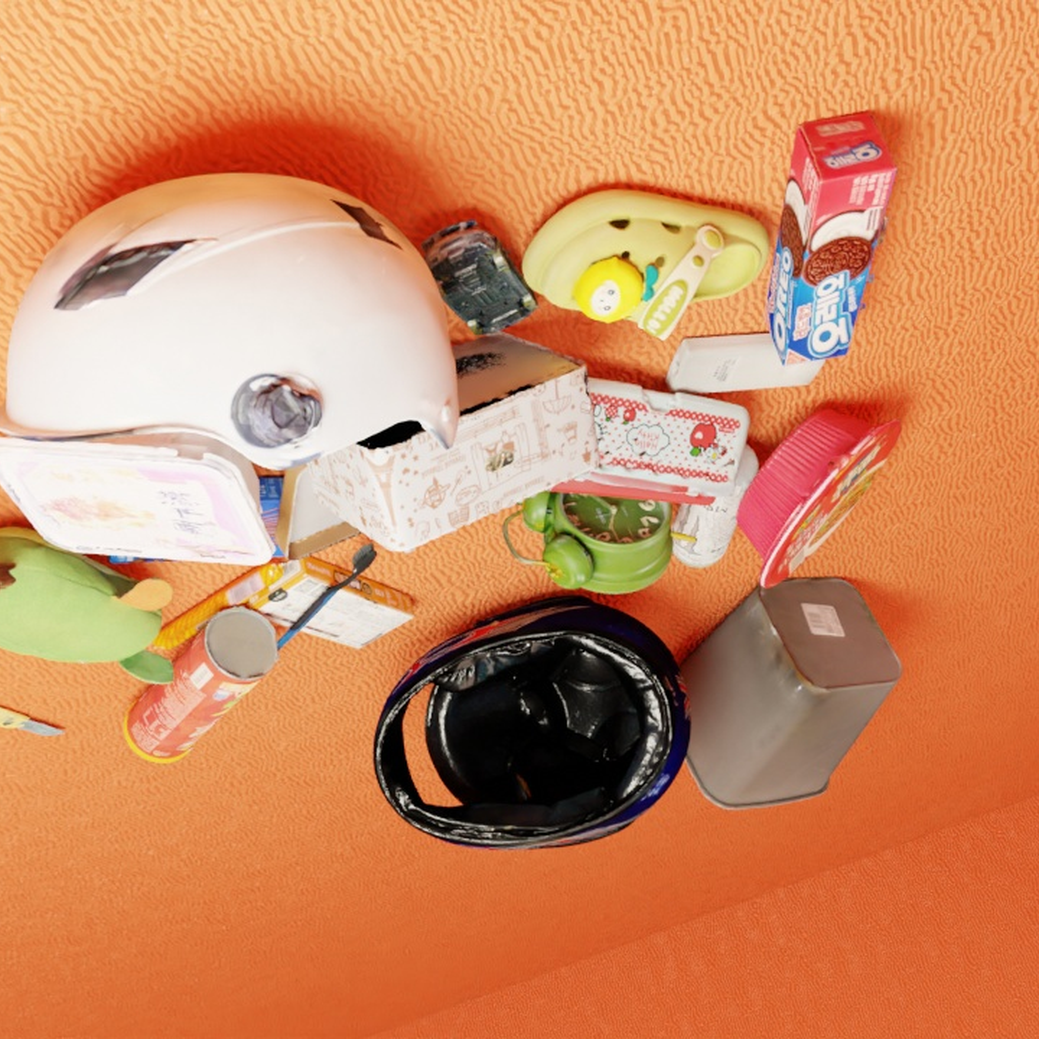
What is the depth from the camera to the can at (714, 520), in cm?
124.2
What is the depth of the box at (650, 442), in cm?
109.1
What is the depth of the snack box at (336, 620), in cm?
122.8
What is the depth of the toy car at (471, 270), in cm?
90.5
